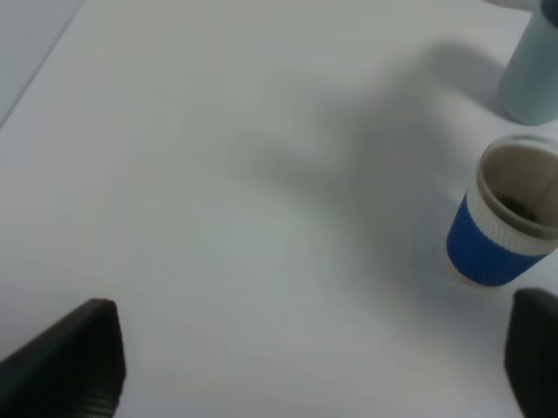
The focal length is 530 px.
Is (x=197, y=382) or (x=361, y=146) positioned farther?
(x=361, y=146)

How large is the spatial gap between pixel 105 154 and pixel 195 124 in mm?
92

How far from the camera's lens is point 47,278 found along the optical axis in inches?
17.17

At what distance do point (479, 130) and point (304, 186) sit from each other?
19.1cm

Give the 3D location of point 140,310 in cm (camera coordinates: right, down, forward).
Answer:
(-10.8, 8.2, 42.0)

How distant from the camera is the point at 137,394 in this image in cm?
38.2

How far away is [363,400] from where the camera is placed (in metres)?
0.382

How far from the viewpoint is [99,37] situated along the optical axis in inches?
24.21

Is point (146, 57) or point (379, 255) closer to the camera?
point (379, 255)

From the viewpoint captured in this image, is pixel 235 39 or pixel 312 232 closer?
pixel 312 232

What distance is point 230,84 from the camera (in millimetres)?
570

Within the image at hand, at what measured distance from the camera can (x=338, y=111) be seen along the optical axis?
549 millimetres

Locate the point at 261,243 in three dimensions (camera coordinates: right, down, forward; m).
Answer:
(-0.014, 0.032, 0.457)

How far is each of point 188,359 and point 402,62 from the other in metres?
0.395

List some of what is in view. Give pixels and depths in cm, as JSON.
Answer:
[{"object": "little dark beverage", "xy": [521, 206], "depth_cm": 39.5}]

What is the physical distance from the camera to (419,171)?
0.503m

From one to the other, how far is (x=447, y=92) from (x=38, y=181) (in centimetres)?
41.9

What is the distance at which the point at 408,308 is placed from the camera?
42.3 centimetres
